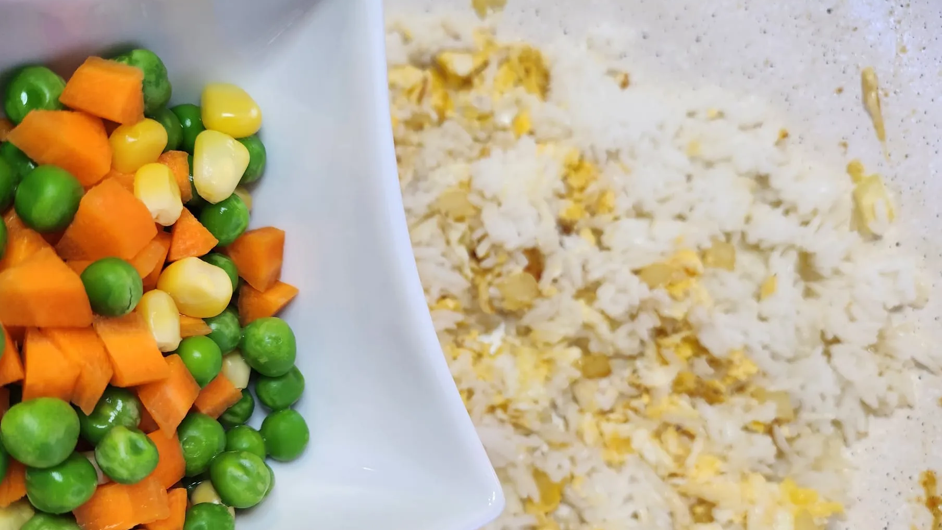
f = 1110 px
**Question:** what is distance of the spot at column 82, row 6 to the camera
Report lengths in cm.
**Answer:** 14.1 cm

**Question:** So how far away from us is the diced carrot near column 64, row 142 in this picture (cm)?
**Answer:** 14.3 cm

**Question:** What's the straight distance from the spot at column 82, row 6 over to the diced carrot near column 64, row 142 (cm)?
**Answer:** 1.7 cm

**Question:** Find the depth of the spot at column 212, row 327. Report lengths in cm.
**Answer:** 15.8 cm

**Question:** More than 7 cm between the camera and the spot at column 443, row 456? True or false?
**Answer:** true

